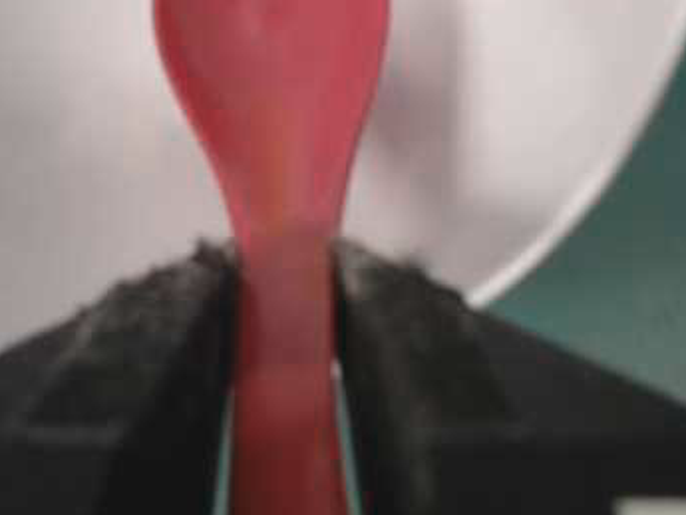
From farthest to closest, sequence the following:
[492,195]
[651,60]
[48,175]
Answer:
[48,175]
[492,195]
[651,60]

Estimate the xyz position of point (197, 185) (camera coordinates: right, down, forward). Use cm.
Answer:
(-2.5, -1.2, 22.2)

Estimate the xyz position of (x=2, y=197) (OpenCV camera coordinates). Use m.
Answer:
(-0.056, -0.010, 0.212)

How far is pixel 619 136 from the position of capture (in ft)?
0.568

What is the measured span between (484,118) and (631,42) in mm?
33

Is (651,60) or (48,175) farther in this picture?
(48,175)

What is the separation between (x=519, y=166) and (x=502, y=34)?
0.025 metres

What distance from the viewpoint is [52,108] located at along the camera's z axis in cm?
22.3

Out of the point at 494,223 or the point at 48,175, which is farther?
the point at 48,175

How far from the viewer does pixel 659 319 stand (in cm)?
25.2

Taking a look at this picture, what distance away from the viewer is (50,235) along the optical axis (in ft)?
0.694

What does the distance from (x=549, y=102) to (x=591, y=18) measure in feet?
0.044

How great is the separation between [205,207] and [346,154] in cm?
5.0

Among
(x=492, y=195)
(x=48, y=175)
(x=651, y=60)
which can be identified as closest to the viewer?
(x=651, y=60)

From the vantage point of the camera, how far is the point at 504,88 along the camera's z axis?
20.2 centimetres

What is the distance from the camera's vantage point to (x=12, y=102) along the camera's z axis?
0.724ft

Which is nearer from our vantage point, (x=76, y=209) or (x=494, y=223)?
(x=494, y=223)

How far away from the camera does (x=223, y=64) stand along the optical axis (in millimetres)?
180

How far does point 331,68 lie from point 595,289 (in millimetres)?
93

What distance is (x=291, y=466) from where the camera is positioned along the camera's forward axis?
5.89 inches

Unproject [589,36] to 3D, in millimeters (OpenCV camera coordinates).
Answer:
(35, -32, 186)

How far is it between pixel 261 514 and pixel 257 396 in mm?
15

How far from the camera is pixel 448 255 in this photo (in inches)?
7.63
